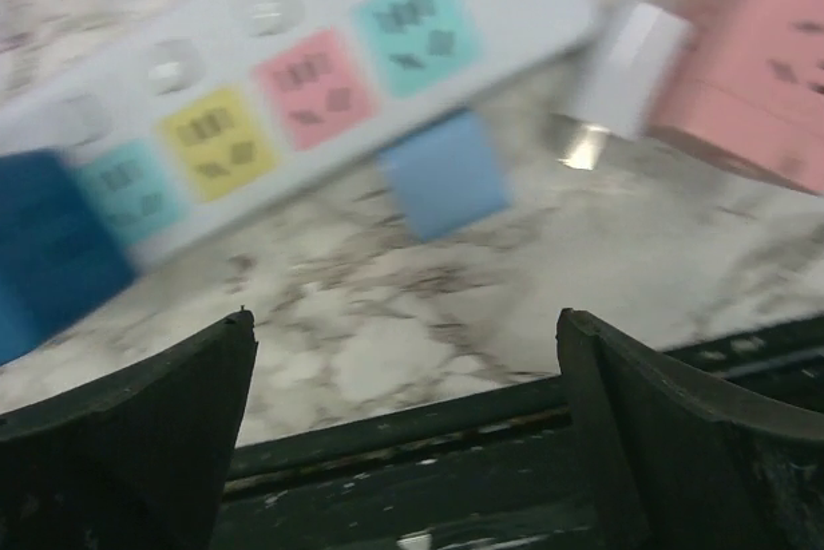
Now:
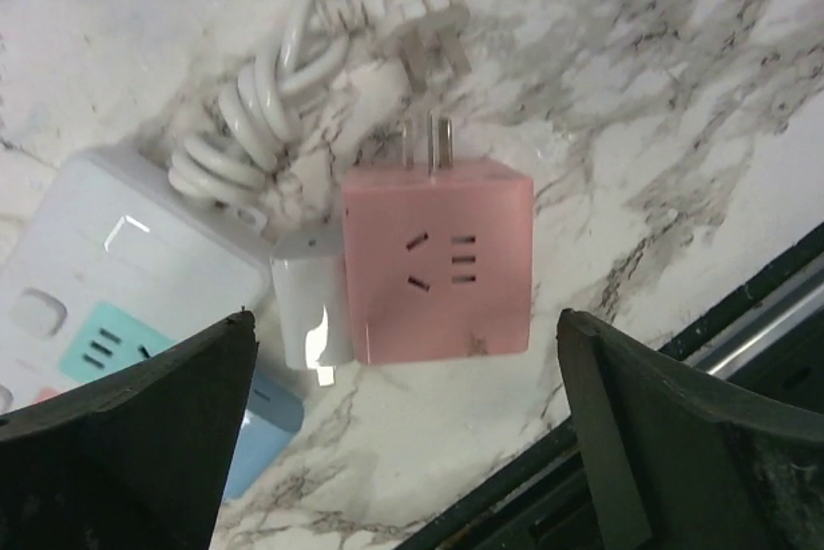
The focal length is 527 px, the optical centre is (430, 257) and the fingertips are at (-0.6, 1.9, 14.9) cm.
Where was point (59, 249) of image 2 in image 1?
out of view
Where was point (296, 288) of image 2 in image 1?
[643, 37]
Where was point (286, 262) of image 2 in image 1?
[650, 8]
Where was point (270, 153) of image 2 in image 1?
out of view
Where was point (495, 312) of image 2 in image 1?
out of view
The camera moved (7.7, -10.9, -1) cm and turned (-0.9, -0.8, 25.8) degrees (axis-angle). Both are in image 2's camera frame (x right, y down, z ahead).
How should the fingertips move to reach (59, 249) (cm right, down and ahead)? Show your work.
Same point in image 1: out of view, so can't triangulate
Depth by eye ~ 17.8 cm
Right of the camera ~ -12.7 cm
Down from the camera ~ -0.3 cm
From the fingertips = (right, down, depth) - fingertips = (-12.7, -0.3, 17.8) - (-0.6, 1.9, 14.9) = (-12.1, -2.2, 2.9) cm
If I closed now, would that point be between the fingertips? no
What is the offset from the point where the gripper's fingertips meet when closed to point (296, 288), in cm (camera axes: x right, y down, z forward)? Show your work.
Same point in image 1: (643, 37)
Lens distortion: small
With the camera's turn undone = (643, 37) rotated by (0.9, 0.8, -25.8) degrees = (533, -47)
Parallax in y = -47 - 288 = -335 px
Pixels from centre = -47 - 257 = -304 px
Depth = (focal length * move down - pixels from centre * move ahead) / parallax = (527 * (-10.9) - (-304) * (-1)) / (-335) = (-5744.3 - 304) / (-335) = -6048.3 / (-335) = 18.1 cm
Right of the camera = (x - centre x) * depth / focal length = (296 - 430) * 18.1 / 527 = -4.6 cm
Down from the camera = (y - centre y) * depth / focal length = (288 - 257) * 18.1 / 527 = 1.1 cm
From the fingertips = (right, down, depth) - fingertips = (-4.6, 1.1, 18.1) - (-0.6, 1.9, 14.9) = (-4.0, -0.8, 3.2) cm
If I closed now, would that point be between the fingertips? no
